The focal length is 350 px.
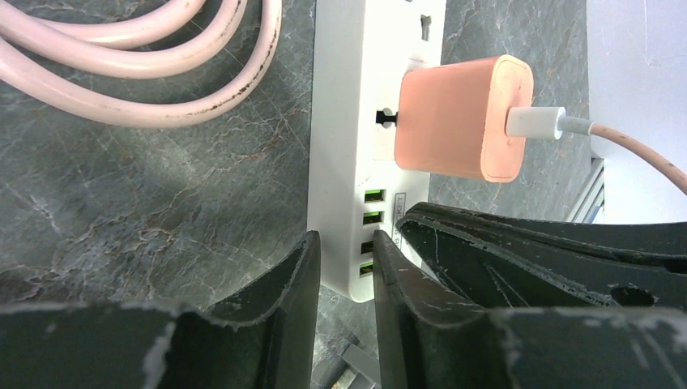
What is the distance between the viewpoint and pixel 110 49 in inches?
3.55

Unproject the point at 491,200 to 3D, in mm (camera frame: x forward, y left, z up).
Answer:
(277, -113, -4)

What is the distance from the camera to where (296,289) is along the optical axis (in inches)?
3.37

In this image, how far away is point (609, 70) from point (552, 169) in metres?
0.15

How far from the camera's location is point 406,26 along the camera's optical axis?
13.7 centimetres

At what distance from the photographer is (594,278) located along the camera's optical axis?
0.343ft

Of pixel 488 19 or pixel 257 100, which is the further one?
pixel 488 19

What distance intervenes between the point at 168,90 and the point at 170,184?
3.1 centimetres

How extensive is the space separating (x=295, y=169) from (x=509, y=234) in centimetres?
8.9

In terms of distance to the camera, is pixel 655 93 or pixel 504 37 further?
pixel 655 93

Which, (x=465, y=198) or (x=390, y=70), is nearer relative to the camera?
(x=390, y=70)

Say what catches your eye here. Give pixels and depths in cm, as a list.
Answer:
- white socket strip [356, 49]: 12.8 cm

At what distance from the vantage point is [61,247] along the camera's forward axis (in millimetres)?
103

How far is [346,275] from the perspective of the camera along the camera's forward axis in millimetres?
144

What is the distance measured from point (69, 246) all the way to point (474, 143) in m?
0.13

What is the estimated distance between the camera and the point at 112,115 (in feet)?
0.29

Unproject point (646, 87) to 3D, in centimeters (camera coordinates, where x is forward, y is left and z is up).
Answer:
(38.9, -33.4, 12.2)

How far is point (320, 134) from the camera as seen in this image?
5.71 inches
